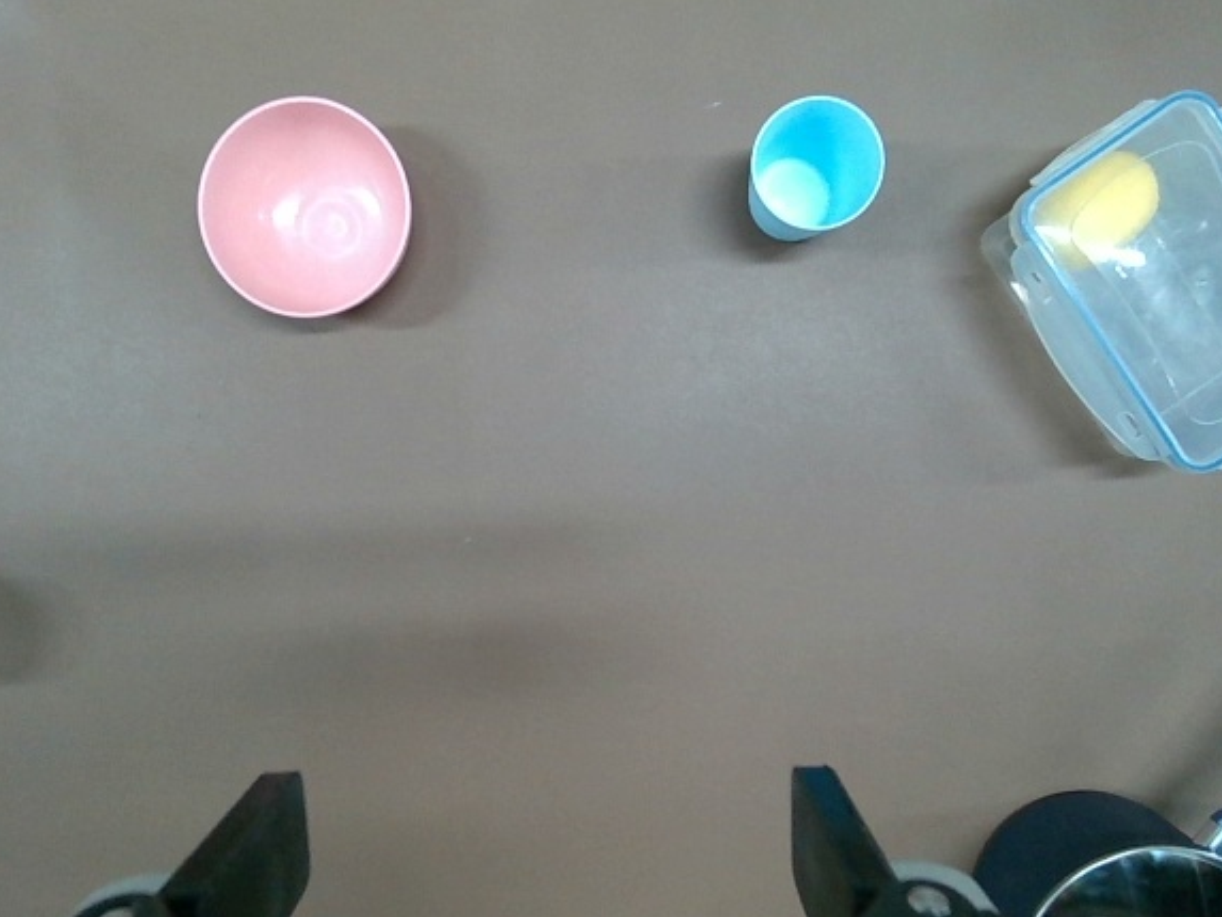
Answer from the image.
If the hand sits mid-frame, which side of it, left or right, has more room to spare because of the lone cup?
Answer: left
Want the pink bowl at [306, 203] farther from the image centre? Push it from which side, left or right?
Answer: right
